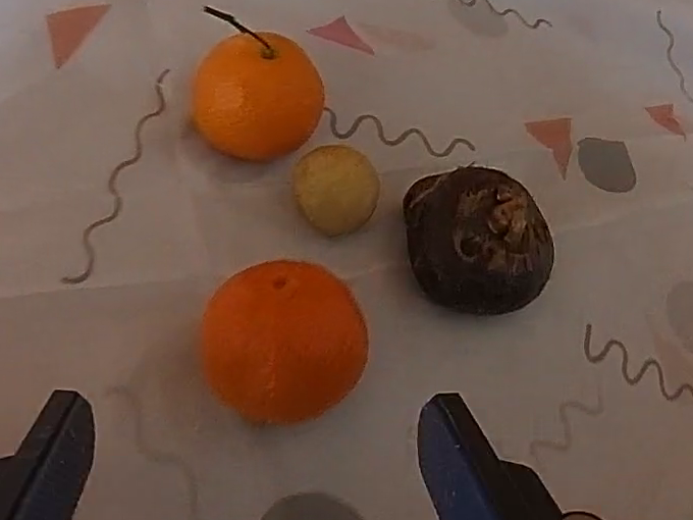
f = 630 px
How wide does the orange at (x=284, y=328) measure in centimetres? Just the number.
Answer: 3.8
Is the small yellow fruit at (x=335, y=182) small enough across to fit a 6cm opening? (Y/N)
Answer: Y
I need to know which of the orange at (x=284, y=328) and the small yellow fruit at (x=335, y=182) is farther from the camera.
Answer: small yellow fruit
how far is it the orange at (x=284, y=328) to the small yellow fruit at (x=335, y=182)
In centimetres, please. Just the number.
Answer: 5.5
